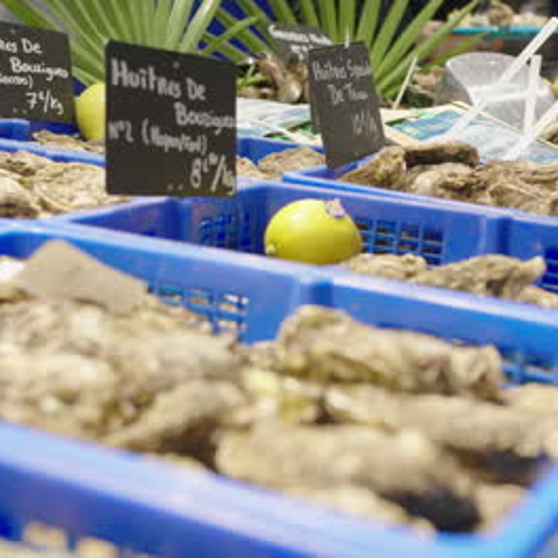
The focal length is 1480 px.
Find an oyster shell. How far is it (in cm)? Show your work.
Pixel: (356, 466)
Endpoints: (220, 442), (474, 489)
Apparent size = sqrt((474 - 220)**2 + (489 - 442)**2) = 258 px
Actual size ~ 12.3 cm
Depth = focal length * actual size / apparent size = 1480 * 12.3 / 258 = 70.6 cm
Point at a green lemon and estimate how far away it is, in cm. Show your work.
Pixel: (313, 233)
Endpoints: (267, 231), (362, 237)
Apparent size = sqrt((362 - 267)**2 + (237 - 231)**2) = 95 px
Actual size ~ 7.0 cm
Depth = focal length * actual size / apparent size = 1480 * 7.0 / 95 = 109.1 cm
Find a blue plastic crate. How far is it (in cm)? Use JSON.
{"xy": [489, 233], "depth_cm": 112.7}
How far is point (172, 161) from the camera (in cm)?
107.0
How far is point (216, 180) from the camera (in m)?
1.112
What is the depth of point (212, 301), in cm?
94.9
